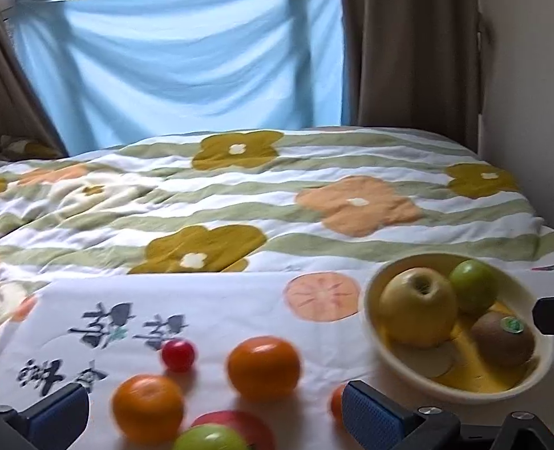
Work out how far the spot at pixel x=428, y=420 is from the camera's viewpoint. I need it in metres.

0.09

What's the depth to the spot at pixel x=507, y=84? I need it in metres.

1.23

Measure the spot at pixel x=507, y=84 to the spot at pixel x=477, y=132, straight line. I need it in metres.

0.27

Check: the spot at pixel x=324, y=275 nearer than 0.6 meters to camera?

yes

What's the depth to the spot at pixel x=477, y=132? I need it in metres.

1.47

